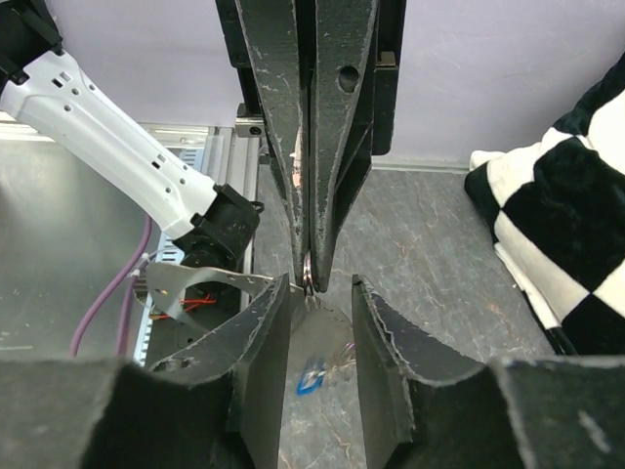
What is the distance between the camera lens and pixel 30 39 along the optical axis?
0.359m

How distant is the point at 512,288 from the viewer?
0.598m

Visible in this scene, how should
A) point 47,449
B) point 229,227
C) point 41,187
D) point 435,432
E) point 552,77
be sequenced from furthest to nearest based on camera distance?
1. point 552,77
2. point 41,187
3. point 229,227
4. point 435,432
5. point 47,449

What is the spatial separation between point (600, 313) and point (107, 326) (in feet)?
1.933

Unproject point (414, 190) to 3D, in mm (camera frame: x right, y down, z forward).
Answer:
(171, -74, 702)

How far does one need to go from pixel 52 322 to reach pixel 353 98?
50.2cm

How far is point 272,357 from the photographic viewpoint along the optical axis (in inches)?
3.89

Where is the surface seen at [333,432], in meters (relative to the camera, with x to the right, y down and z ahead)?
(0.024, 0.218, 0.462)

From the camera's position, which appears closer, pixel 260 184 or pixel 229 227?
pixel 229 227

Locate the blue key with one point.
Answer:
[312,378]

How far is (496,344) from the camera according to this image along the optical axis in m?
0.543

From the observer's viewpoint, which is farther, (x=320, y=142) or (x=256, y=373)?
(x=320, y=142)

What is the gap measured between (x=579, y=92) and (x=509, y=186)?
0.284m

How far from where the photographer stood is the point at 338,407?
1.567 ft

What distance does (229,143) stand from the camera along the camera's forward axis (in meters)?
0.728

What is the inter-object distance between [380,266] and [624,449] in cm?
57.9

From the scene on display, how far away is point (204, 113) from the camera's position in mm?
729

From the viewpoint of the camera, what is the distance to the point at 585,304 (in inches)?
19.75
